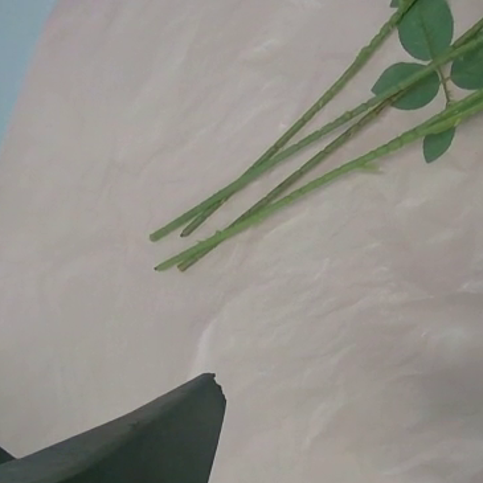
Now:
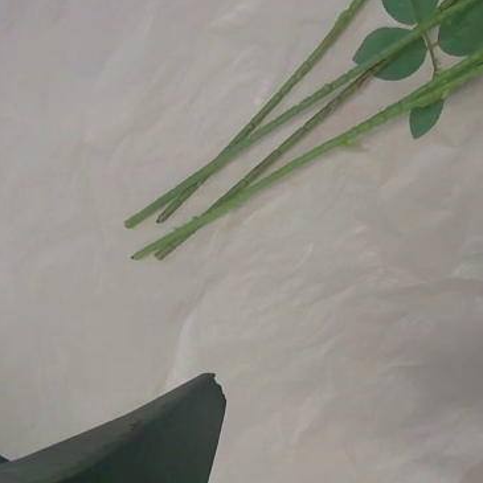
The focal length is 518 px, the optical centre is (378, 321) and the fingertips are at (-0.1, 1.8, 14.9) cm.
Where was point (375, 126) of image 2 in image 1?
[392, 150]
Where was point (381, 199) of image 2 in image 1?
[395, 217]
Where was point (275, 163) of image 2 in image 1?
[297, 182]
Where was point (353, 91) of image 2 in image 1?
[372, 119]
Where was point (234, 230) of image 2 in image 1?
[255, 245]
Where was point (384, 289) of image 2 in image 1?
[395, 301]
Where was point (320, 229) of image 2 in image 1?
[337, 244]
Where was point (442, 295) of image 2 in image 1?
[450, 308]
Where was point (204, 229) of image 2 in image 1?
[226, 243]
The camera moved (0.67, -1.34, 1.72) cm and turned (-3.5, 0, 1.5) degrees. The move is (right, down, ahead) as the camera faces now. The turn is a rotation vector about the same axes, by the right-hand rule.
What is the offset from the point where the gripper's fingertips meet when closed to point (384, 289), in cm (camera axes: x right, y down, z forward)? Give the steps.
In image 1: (395, 301)
Lens distortion: small
Without the rotation = (395, 301) rotated by (3.5, 0, -1.5) degrees = (394, 269)
Disparity in y = 269 − 289 = -20 px
Pixels from centre = 269 − 321 = -52 px
Depth = (focal length × move down − pixels from centre × move ahead) / disparity = (518 × (-1.34) − (-52) × 1.72) / (-20) = (-694.12 − (-89.44)) / (-20) = -604.68 / (-20) = 30.2 cm
Right of the camera = (x − centre x) × depth / focal length = (384 − 378) × 30.2 / 518 = 0.3 cm
Down from the camera = (y − centre y) × depth / focal length = (289 − 321) × 30.2 / 518 = -1.9 cm
Offset = (right, down, depth) − fingertips = (0.3, -1.9, 30.2) − (-0.1, 1.8, 14.9) = (0.4, -3.7, 15.3) cm
Between the fingers? no
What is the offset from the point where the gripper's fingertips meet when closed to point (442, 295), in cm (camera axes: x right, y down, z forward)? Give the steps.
In image 1: (450, 308)
Lens distortion: small
Without the rotation = (450, 308) rotated by (3.5, 0, -1.5) degrees = (449, 274)
Disparity in y = 274 − 295 = -21 px
Pixels from centre = 274 − 321 = -47 px
Depth = (focal length × move down − pixels from centre × move ahead) / disparity = (518 × (-1.34) − (-47) × 1.72) / (-21) = (-694.12 − (-80.84)) / (-21) = -613.28 / (-21) = 29.2 cm
Right of the camera = (x − centre x) × depth / focal length = (442 − 378) × 29.2 / 518 = 3.6 cm
Down from the camera = (y − centre y) × depth / focal length = (295 − 321) × 29.2 / 518 = -1.5 cm
Offset = (right, down, depth) − fingertips = (3.6, -1.5, 29.2) − (-0.1, 1.8, 14.9) = (3.7, -3.3, 14.3) cm
Between the fingers? no
